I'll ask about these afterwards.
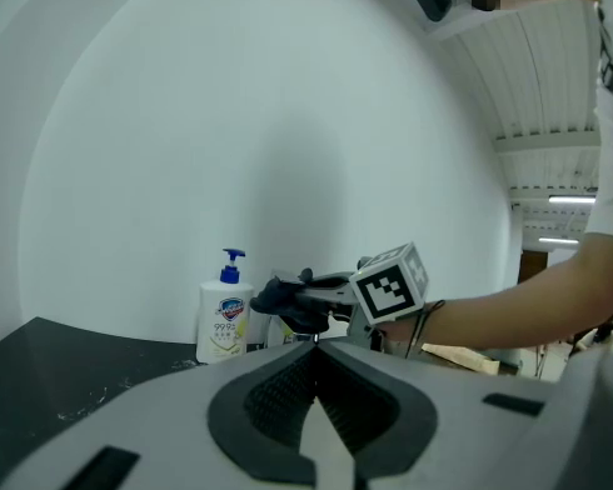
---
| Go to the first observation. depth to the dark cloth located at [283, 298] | 0.298 metres |
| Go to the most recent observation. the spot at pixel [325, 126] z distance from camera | 0.440 metres |
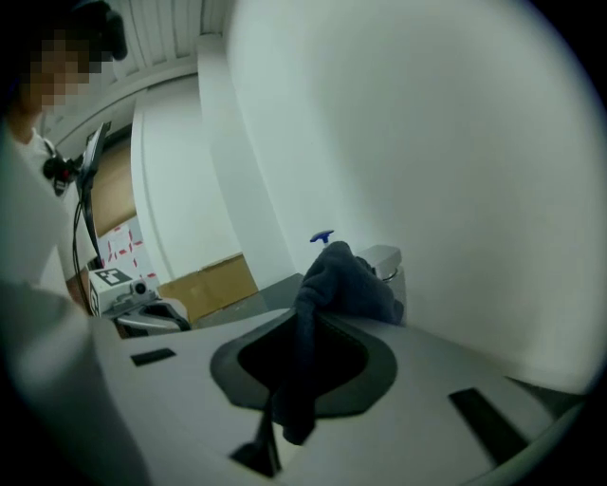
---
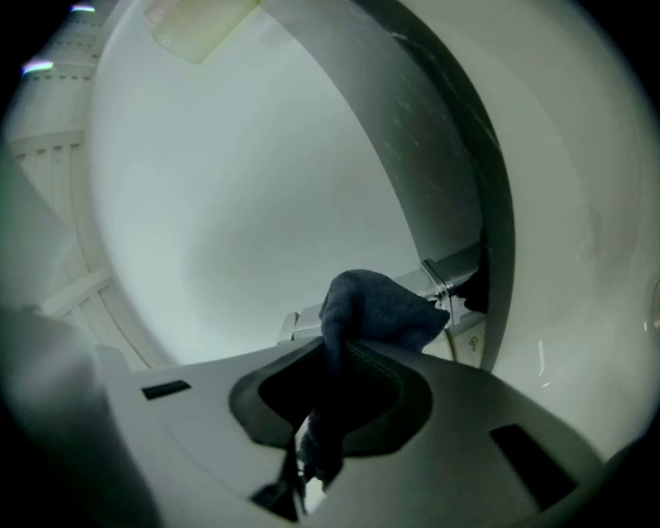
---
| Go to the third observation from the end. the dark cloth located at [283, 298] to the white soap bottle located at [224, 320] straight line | 0.101 metres |
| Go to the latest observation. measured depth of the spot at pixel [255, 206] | 0.190 metres |
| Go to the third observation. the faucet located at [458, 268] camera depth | 0.115 metres |
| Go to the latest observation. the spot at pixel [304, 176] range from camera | 0.164 metres |
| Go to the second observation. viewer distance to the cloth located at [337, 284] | 0.105 metres |
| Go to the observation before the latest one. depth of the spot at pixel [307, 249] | 0.476 metres |
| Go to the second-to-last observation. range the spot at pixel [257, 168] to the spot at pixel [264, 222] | 0.261 metres |
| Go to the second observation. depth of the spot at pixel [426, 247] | 0.149 metres |
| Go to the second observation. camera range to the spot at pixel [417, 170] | 0.127 metres |
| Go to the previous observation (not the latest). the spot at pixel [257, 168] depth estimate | 0.613 metres |
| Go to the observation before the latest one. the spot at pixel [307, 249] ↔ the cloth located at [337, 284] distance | 0.372 metres |
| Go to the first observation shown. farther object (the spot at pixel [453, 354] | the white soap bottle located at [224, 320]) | The spot at pixel [453, 354] |
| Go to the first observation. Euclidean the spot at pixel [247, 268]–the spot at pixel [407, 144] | 0.698 metres |
